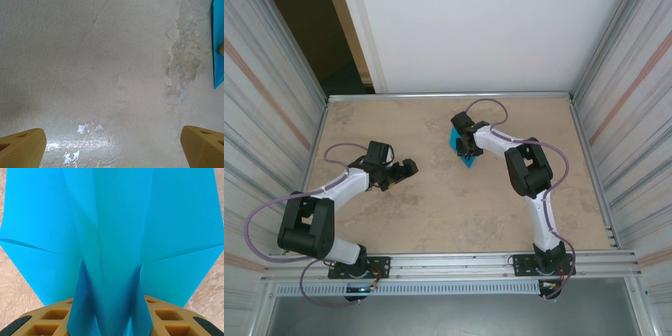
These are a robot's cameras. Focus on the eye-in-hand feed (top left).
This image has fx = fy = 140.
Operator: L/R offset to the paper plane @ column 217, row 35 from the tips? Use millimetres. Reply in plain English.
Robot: The left/right displacement of the paper plane @ column 217, row 35 relative to the tool tip is 177 mm right.
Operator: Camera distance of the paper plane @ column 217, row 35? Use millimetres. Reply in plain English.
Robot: The camera is separated from the paper plane @ column 217, row 35 by 226 mm.
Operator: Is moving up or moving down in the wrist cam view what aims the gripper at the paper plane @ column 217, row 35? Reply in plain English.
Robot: As shown by the wrist cam, the gripper reaches the paper plane @ column 217, row 35 in aim by moving up.
